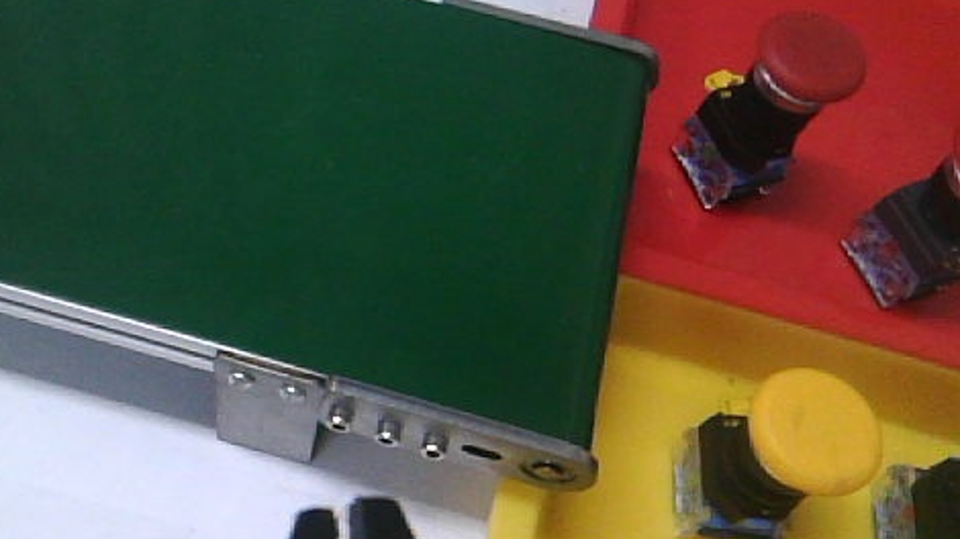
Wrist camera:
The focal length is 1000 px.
breadth of the yellow button @ column 816, row 433: 3.6 cm
the red button @ column 816, row 58 breadth: 3.6 cm
range to the red button @ column 816, row 58: 34.4 cm
